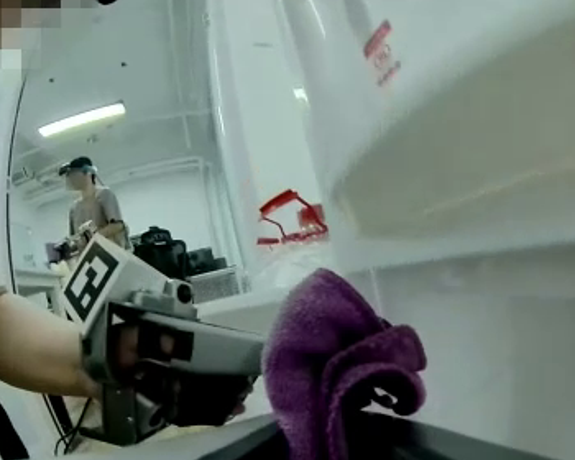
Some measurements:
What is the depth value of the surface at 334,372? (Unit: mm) ~75 mm
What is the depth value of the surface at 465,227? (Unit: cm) ~8.6 cm
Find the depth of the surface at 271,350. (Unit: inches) ~3.2 in
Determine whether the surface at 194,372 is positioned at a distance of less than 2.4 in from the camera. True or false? False
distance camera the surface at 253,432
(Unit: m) ~0.068 m
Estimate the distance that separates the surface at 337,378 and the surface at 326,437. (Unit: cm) ~2.2 cm
